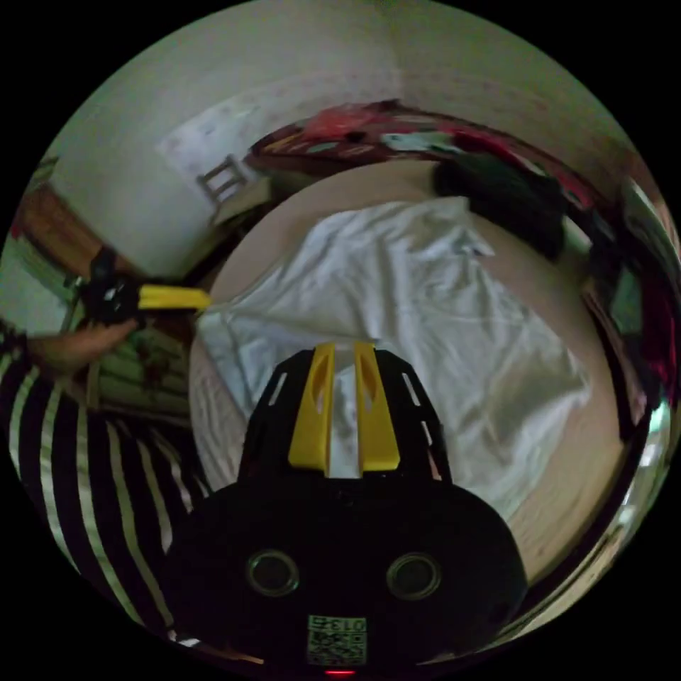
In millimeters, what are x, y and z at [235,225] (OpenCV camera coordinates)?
(-776, -882, 1179)

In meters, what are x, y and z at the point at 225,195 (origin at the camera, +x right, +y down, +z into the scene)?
(-0.944, -1.215, 1.170)

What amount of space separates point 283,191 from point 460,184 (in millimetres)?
1253

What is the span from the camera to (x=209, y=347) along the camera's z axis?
0.317 m

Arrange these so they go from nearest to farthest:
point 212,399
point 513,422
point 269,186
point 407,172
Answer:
point 513,422
point 212,399
point 407,172
point 269,186

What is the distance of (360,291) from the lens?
283 millimetres

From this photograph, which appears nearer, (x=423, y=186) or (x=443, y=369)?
(x=443, y=369)

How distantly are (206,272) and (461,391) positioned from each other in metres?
2.169

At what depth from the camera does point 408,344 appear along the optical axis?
242mm

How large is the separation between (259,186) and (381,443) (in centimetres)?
166.4

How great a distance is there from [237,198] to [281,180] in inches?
14.23

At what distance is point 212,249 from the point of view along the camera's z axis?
1532mm

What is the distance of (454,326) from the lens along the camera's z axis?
0.779ft

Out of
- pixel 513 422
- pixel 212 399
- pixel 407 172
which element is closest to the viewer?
pixel 513 422

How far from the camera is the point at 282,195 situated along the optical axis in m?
1.092

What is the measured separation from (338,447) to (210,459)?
0.721 ft

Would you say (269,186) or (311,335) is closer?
(311,335)

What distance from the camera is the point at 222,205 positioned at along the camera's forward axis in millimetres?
1158

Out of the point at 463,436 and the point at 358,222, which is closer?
the point at 463,436

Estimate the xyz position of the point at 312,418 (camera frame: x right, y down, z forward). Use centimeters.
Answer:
(-1.1, 2.8, 7.2)

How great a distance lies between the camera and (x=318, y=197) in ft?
1.348

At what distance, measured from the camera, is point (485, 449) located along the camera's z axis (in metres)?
0.177

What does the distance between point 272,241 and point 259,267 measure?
0.246 feet
